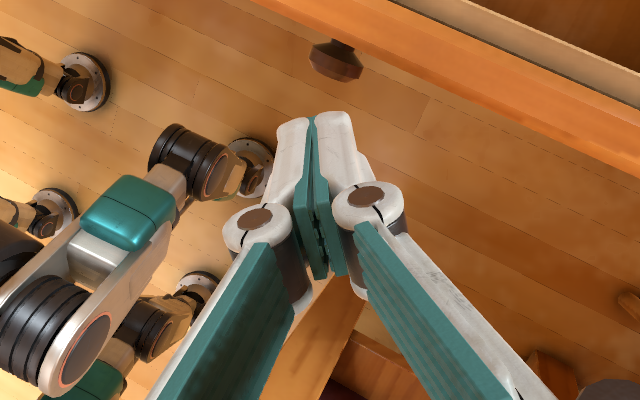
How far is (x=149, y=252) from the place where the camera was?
471mm

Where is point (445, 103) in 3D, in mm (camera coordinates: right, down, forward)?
(173, -133, 733)

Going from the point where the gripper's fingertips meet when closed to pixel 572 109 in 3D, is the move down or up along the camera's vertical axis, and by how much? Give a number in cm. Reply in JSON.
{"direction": "up", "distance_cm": 1.9}

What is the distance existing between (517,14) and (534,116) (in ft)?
0.64

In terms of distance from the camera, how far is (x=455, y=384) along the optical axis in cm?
8.1

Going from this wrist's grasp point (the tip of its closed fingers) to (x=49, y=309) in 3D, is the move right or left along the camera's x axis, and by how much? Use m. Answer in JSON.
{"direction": "left", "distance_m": 0.204}

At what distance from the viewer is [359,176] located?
14.1cm

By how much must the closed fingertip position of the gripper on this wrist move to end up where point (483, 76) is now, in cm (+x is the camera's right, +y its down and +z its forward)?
(5.5, -3.1, 0.6)

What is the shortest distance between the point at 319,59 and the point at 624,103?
0.15m

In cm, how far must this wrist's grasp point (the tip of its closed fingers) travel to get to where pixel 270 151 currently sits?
65.3

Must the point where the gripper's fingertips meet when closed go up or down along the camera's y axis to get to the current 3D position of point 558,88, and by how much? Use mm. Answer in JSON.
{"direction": "up", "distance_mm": 26}

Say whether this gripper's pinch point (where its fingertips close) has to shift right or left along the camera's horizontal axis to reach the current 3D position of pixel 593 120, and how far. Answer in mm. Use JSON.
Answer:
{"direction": "right", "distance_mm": 88}

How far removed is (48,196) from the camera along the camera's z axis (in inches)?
38.06

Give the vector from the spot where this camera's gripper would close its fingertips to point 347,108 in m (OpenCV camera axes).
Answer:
(0.040, -0.123, 0.605)

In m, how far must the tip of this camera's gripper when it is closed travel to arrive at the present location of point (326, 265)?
0.04

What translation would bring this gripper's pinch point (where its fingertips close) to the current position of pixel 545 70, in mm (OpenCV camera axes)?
(74, -32, 4)

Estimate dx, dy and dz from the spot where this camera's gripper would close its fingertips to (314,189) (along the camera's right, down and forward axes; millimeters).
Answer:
(-2, 8, -33)

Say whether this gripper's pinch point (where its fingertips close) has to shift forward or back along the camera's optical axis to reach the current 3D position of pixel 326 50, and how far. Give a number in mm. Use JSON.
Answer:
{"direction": "forward", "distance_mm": 118}

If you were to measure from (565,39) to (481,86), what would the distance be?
0.20m

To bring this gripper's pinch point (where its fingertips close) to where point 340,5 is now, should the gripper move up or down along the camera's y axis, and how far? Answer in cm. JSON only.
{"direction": "up", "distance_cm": 5.7}
